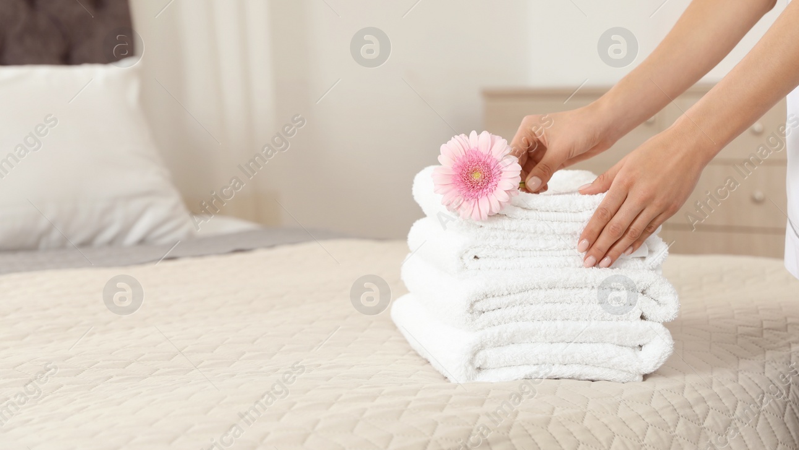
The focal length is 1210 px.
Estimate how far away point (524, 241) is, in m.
1.208
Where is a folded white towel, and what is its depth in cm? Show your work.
Location: (534, 348)
Opposite edges: (405, 338), (669, 356)
Span in pixels = sqrt((669 - 405)**2 + (356 - 338)**2) = 265 px
Physical span ~ 26.2 cm
Depth = focal length * physical span / span in pixels = 1210 * 26.2 / 265 = 119.6 cm
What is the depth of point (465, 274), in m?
1.203
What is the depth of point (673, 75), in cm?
142.8
